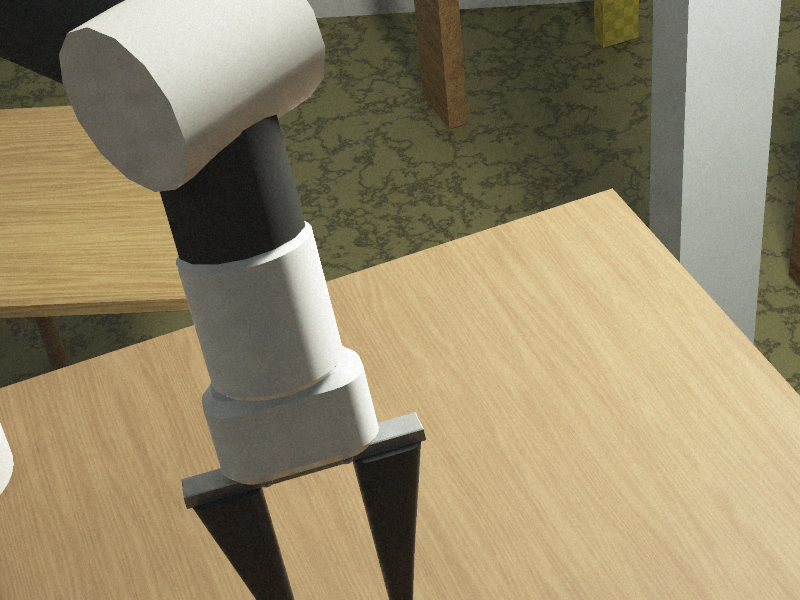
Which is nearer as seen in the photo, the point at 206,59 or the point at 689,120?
the point at 206,59

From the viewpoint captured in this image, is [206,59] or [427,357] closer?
[206,59]

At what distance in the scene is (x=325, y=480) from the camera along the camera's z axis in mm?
908

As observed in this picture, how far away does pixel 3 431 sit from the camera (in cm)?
93.7

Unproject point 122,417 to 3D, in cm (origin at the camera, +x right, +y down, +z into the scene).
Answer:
(-18.1, 7.7, 96.7)

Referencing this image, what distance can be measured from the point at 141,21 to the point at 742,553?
0.488 metres

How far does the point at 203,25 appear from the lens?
20.60 inches

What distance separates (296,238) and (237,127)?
0.053m

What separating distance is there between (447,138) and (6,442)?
1.841m

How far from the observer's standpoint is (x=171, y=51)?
0.514 meters

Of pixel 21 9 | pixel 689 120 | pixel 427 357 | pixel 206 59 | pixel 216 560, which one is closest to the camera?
pixel 206 59

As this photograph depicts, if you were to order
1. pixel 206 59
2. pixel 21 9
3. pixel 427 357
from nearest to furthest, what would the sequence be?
pixel 206 59 → pixel 21 9 → pixel 427 357

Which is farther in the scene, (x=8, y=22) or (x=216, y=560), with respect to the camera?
(x=216, y=560)

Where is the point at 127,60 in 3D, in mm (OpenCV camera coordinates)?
(-94, -83, 513)

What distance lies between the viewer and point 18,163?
194.4 centimetres

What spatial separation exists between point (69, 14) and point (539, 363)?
494 millimetres

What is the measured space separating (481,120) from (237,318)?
2.206 m

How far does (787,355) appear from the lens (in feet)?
7.190

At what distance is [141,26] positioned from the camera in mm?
516

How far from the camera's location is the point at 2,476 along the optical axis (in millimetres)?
919

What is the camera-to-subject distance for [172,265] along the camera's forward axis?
1748 mm

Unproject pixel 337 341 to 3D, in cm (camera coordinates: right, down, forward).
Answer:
(-2.5, 1.7, 59.3)

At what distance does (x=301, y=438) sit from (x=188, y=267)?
0.274ft
